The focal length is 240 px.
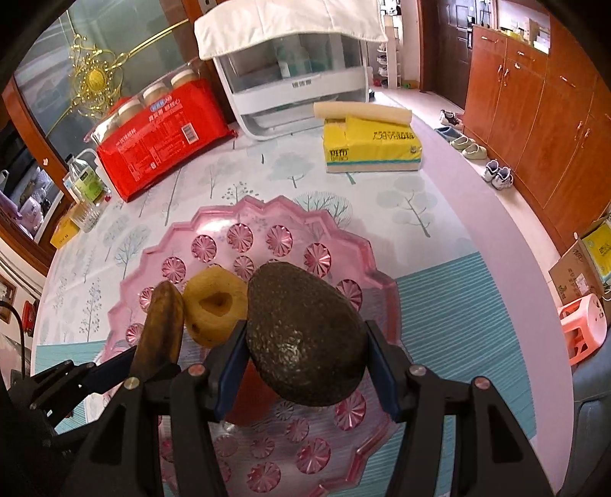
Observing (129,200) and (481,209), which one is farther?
(129,200)

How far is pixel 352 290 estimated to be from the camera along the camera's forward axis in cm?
17.1

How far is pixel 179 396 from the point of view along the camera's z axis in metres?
0.059

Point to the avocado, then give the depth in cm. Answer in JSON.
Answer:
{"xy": [305, 340], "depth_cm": 8.4}

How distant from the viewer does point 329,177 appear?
0.309 m

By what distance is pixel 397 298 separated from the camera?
14.0cm

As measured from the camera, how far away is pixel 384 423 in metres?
0.104

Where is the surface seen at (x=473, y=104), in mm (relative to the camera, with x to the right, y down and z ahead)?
(1328, -1254, 1162)

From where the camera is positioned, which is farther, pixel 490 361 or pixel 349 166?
pixel 349 166

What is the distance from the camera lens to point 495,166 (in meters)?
1.096

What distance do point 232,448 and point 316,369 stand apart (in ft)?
0.470

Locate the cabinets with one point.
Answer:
(534,114)

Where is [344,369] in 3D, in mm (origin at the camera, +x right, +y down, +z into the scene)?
(15, 41, 83)

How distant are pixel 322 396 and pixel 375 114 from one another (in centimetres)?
31.8

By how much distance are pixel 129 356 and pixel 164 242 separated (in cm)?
13.2

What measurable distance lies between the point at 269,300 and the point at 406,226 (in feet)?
0.666

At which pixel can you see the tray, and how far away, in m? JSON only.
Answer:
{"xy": [382, 290], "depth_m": 0.149}

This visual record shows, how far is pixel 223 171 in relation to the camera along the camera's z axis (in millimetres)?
370

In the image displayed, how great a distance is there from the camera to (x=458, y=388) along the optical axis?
6.3 cm

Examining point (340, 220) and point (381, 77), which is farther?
point (381, 77)
